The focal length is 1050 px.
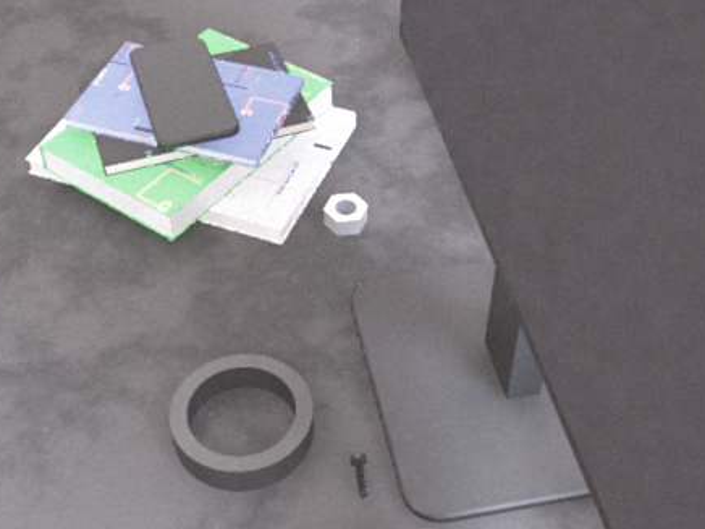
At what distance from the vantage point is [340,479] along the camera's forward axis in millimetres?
716

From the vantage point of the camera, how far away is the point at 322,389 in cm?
76.9

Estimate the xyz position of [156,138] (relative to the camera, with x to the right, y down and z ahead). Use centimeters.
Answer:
(-16.2, -10.4, 85.8)

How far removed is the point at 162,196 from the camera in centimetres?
84.9

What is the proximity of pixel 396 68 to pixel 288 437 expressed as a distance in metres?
0.469

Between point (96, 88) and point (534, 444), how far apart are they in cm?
48.8

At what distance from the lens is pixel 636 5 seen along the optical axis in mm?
432

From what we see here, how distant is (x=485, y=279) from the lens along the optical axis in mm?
834

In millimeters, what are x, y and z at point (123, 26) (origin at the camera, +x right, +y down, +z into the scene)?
(-242, -251, 1098)

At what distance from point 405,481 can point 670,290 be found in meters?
0.312

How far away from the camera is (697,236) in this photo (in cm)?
40.9

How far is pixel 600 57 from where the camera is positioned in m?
0.476

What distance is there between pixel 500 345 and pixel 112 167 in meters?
0.354

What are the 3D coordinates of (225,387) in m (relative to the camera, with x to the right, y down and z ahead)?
(-0.093, 0.090, 0.765)

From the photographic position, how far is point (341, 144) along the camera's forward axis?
0.963 meters

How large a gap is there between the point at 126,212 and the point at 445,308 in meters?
0.279

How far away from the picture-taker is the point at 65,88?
1023mm

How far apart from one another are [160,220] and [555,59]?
41.4cm
